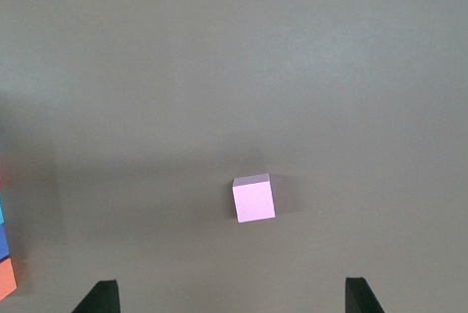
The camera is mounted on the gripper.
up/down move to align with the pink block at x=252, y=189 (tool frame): 6 centimetres down.
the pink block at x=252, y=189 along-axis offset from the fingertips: 44 centimetres.
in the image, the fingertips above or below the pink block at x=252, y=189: Below.
